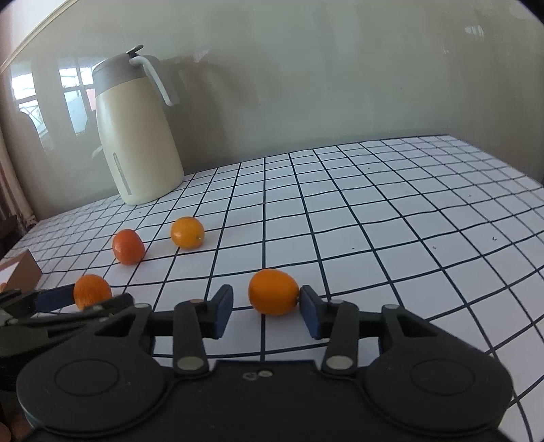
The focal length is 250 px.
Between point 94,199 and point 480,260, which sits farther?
point 94,199

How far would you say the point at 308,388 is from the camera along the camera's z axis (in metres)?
0.05

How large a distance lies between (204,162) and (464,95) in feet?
2.11

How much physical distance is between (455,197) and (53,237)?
0.70 metres

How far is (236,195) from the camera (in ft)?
1.17

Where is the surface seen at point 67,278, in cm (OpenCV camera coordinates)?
(-26.7, 6.5, 26.0)

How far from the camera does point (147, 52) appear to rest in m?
0.39

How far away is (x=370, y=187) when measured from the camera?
0.30 m

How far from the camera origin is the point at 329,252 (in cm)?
21.3

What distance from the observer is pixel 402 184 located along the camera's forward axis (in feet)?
0.94

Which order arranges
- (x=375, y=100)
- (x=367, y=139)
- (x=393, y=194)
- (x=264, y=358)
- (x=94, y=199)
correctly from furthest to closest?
(x=94, y=199) → (x=367, y=139) → (x=375, y=100) → (x=393, y=194) → (x=264, y=358)

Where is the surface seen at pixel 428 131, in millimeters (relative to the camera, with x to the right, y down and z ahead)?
(368, -225, 459)

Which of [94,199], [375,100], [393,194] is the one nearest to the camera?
[393,194]

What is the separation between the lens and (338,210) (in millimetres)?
266

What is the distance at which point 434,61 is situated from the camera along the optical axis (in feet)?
1.23

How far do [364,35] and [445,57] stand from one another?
0.21 m

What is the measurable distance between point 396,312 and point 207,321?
0.07 m

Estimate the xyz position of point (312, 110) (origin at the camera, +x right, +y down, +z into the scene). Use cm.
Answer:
(9.1, -23.8, 46.0)

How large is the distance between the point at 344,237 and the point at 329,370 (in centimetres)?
18.2

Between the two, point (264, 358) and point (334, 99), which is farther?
point (334, 99)

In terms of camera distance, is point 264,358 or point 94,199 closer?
point 264,358

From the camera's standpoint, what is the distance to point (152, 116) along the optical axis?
367 millimetres

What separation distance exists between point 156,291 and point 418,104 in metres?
0.59
